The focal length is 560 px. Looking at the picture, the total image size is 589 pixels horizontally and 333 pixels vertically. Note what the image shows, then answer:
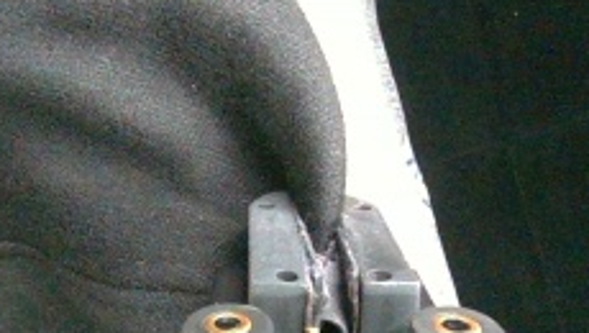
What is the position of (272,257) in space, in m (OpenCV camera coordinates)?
(-0.004, 0.015, 0.088)

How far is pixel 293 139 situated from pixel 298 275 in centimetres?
3.6

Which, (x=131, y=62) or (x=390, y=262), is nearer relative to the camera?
(x=390, y=262)

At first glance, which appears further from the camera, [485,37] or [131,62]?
[485,37]

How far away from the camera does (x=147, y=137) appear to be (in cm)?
12.5

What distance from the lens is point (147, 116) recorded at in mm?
124

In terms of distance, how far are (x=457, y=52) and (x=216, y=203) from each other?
1263mm

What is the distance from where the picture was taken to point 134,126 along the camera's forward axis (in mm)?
124

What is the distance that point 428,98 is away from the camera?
54.59 inches

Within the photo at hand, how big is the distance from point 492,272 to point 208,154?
1353 millimetres

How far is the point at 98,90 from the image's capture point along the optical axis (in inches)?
4.82

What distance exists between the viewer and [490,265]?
4.455 feet

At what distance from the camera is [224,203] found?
131 millimetres

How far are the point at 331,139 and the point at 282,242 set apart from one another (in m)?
0.027

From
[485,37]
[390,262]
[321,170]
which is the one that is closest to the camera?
[390,262]

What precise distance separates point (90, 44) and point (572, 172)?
1.224m

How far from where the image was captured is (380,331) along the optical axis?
3.27 inches

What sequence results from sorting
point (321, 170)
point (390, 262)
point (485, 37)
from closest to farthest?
point (390, 262) → point (321, 170) → point (485, 37)

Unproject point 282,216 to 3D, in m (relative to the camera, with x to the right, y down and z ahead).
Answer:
(-0.002, 0.010, 0.108)

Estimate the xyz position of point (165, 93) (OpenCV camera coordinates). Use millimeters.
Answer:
(-29, -16, 125)

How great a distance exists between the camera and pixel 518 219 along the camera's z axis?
1287 millimetres

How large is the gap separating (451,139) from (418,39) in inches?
9.86
